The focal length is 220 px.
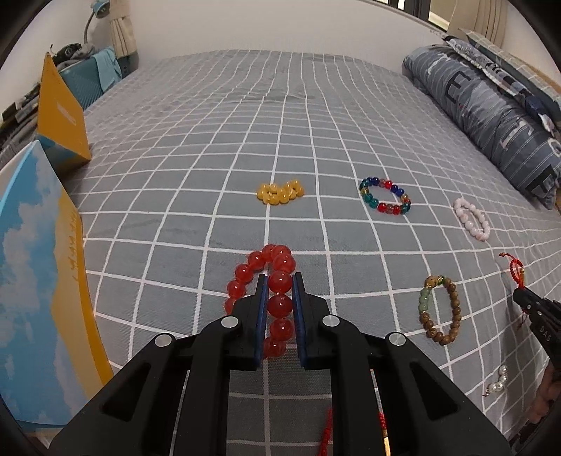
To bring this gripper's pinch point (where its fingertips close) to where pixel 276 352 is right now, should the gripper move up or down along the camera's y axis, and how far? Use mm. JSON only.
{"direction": "down", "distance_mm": 38}

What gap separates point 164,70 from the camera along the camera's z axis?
638mm

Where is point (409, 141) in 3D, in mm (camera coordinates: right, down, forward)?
(272, -187, 363)

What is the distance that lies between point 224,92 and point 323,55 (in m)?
0.631

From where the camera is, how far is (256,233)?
0.602 feet

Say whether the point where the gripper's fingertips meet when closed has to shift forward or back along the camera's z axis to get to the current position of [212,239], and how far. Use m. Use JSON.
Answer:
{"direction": "forward", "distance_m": 0.046}

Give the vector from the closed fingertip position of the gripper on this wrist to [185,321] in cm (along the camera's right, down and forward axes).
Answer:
(-6.5, 2.9, 0.2)

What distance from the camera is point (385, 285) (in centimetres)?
15.6

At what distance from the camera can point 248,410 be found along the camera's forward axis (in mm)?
100

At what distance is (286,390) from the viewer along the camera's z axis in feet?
0.362

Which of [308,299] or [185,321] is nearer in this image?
[308,299]

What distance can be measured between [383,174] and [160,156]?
30.8 cm

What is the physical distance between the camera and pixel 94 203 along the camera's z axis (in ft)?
0.643

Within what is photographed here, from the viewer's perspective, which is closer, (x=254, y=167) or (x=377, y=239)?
(x=377, y=239)

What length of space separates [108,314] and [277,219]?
0.172m

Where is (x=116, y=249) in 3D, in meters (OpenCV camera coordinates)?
(-0.152, 0.017, 0.160)

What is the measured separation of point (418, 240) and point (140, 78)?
1.089m

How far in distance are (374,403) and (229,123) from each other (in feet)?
1.286

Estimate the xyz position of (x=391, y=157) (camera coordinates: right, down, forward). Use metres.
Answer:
(0.179, -0.117, 0.296)

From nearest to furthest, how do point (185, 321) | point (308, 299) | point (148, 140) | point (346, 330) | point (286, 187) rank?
1. point (346, 330)
2. point (308, 299)
3. point (185, 321)
4. point (286, 187)
5. point (148, 140)

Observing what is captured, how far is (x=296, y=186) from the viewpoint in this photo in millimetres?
223

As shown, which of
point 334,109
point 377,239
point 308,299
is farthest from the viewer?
point 334,109

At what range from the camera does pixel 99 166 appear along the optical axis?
0.825 ft

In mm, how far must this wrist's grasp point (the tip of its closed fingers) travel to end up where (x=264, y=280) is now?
22

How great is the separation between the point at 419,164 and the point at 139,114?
0.627 m

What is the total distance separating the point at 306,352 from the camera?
0.067 m
